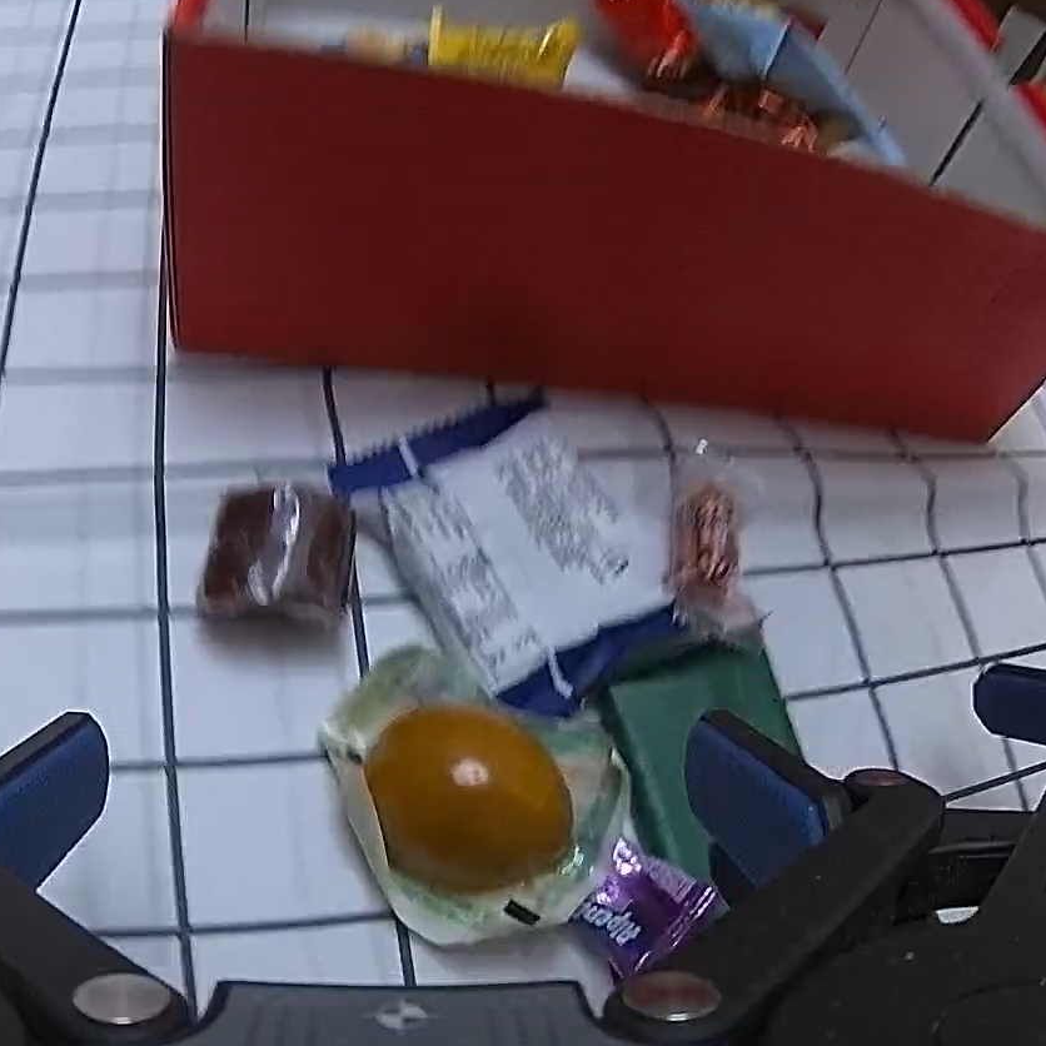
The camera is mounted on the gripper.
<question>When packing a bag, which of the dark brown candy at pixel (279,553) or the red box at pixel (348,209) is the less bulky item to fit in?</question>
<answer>The dark brown candy.</answer>
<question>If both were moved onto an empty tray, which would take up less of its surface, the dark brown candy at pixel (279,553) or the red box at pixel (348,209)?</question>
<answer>The dark brown candy.</answer>
